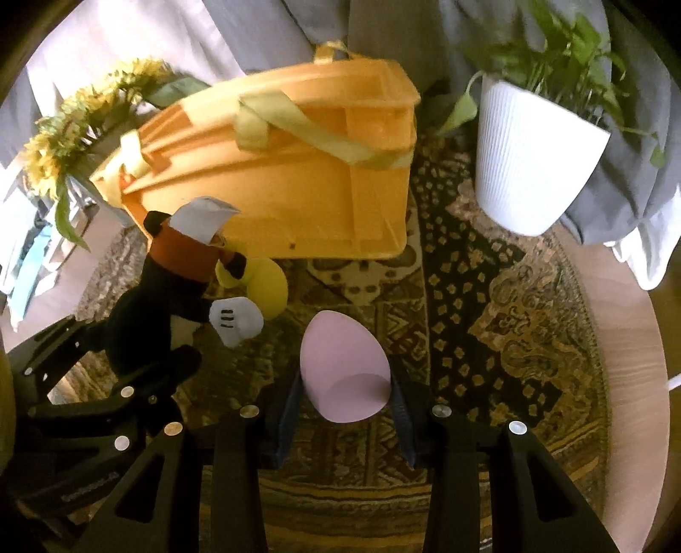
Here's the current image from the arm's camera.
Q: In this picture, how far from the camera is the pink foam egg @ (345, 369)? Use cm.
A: Roughly 9.8 cm
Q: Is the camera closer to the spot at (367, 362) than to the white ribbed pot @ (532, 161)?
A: Yes
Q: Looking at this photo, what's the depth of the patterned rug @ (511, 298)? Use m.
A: Roughly 0.200 m
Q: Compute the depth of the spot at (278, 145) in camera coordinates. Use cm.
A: Roughly 13.4 cm
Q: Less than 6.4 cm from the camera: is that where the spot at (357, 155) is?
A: No
